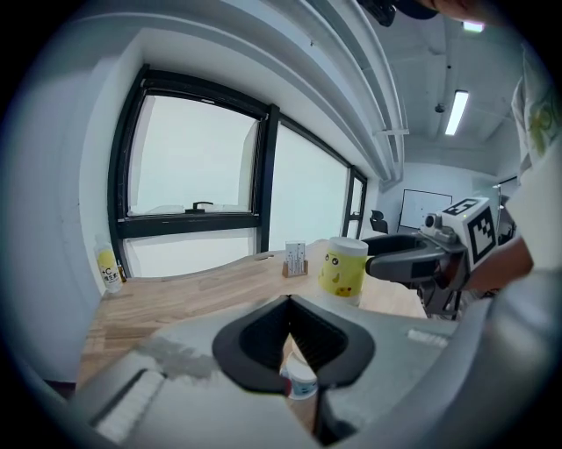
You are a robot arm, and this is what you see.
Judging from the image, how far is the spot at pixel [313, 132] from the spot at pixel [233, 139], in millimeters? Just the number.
831
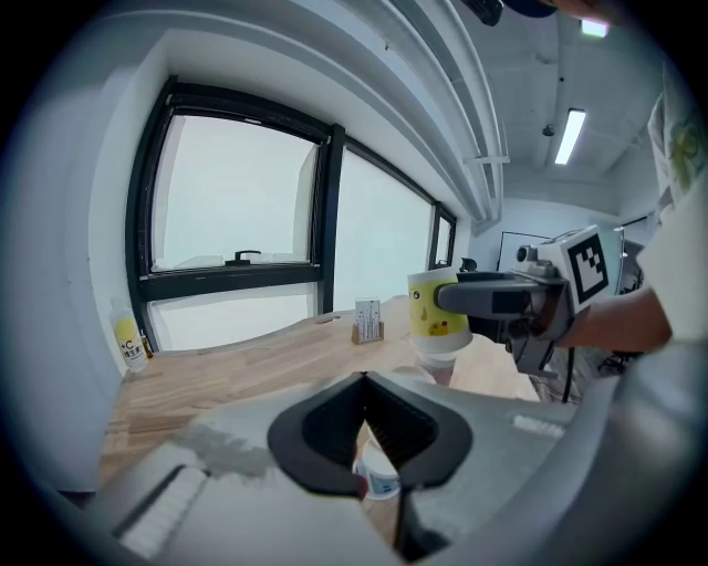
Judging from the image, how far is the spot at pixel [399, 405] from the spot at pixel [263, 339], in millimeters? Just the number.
534
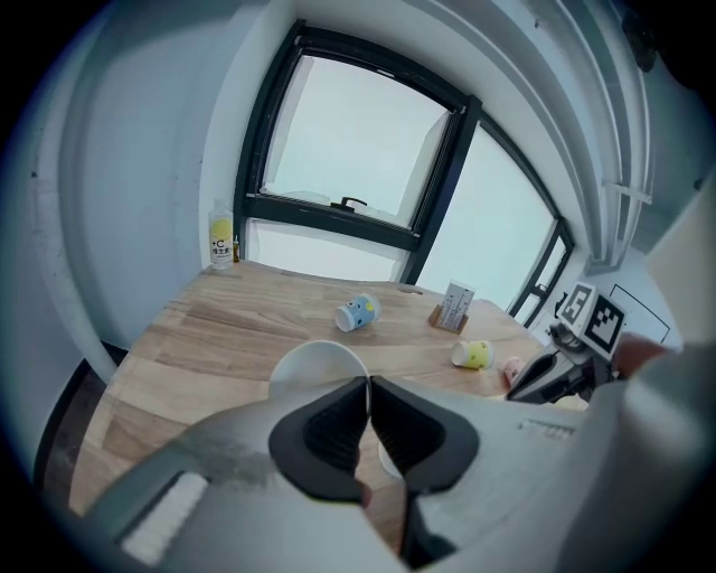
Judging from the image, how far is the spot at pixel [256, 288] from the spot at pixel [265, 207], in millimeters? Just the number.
455
